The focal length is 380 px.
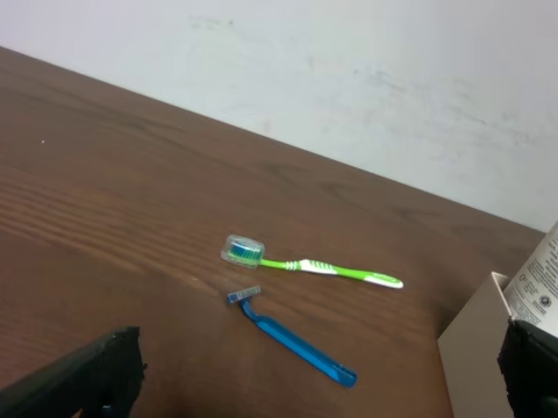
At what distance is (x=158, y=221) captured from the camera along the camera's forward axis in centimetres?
37.4

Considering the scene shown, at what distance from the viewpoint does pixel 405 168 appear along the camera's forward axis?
23.80 inches

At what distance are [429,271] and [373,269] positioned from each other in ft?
0.26

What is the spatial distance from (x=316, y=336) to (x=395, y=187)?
35.4 centimetres

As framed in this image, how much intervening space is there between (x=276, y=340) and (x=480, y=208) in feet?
1.61

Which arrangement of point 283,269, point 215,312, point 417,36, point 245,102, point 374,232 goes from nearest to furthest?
point 215,312 < point 283,269 < point 374,232 < point 417,36 < point 245,102

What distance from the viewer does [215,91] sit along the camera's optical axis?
583 mm

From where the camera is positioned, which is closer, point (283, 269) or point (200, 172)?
point (283, 269)

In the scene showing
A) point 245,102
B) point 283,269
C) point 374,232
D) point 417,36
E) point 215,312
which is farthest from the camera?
point 245,102

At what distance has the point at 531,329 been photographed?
0.264 feet

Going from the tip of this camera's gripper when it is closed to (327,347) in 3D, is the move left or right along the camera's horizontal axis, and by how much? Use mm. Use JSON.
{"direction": "right", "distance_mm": 31}

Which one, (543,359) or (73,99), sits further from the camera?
(73,99)

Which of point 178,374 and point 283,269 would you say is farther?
point 283,269

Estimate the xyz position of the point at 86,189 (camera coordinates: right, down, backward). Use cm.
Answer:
(-18.6, -1.9, -38.4)

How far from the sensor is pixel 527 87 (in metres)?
0.52

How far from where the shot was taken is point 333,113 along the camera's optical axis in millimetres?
575

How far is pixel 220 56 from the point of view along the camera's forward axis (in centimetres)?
55.6

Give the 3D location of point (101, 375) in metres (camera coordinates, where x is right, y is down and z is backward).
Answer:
(-0.037, 0.035, -0.082)

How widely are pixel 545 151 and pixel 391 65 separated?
0.29m

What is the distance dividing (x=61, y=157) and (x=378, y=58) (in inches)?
16.43

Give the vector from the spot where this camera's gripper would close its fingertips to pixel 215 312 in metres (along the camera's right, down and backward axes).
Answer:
(-0.057, 0.048, -0.208)

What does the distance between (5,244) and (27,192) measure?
0.07 metres

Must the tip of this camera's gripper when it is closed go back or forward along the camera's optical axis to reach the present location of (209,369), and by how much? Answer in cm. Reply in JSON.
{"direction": "forward", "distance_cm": 16.6}

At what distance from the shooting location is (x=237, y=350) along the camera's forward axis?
0.916ft

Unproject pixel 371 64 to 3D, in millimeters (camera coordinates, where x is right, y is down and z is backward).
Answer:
(133, -208, -532)

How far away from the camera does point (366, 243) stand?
0.44 meters

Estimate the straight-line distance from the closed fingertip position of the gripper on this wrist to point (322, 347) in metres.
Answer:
0.22
